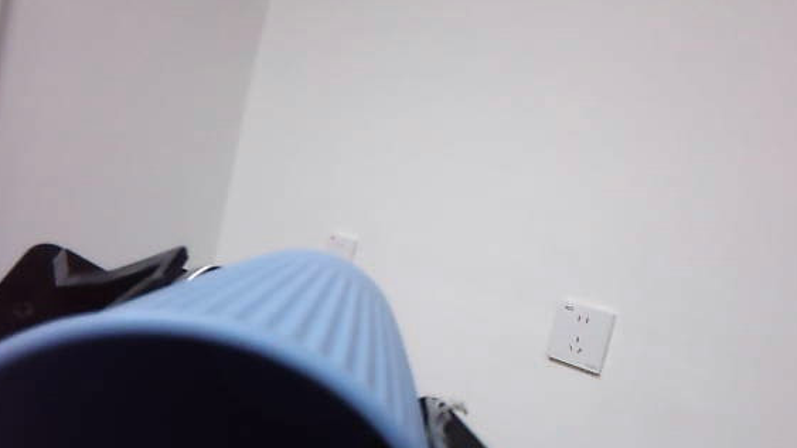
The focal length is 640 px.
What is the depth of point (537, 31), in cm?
92.8
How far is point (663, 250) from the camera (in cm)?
83.5
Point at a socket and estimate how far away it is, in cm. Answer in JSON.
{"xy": [581, 333], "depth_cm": 90.1}
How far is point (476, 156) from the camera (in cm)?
98.3
